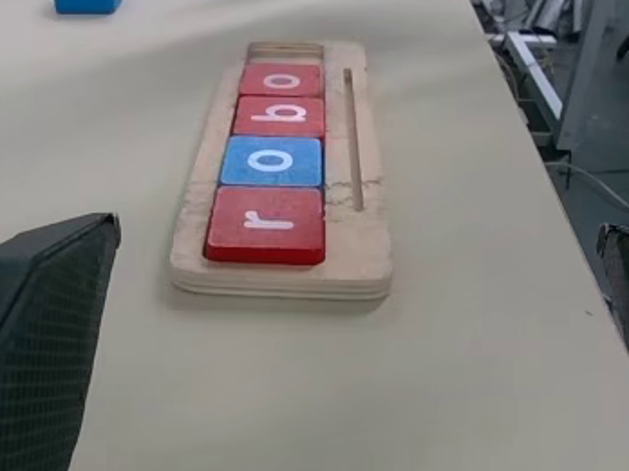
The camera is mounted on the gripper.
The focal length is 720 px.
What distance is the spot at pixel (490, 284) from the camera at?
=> 208 mm
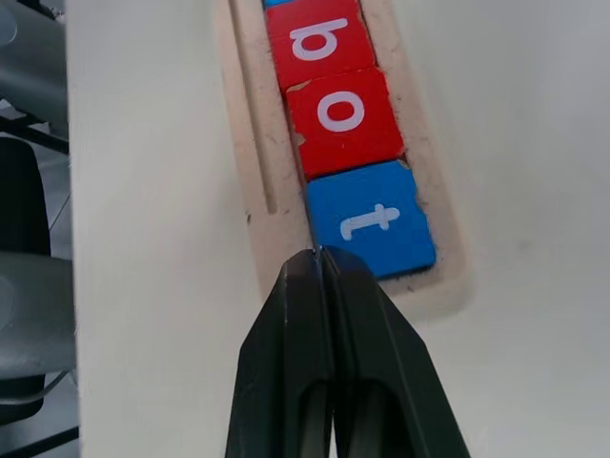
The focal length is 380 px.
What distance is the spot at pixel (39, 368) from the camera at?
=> 306 mm
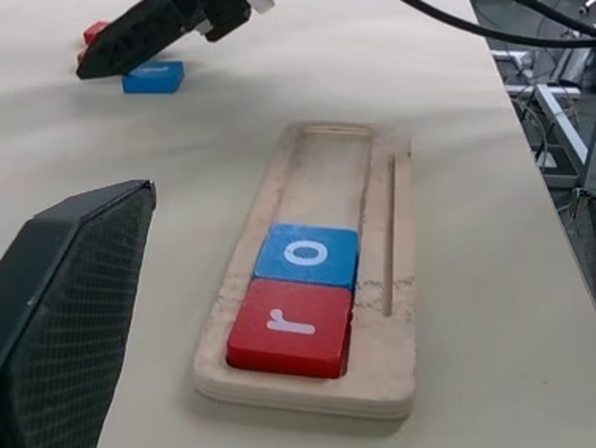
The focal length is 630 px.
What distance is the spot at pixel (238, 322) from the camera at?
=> 179 mm
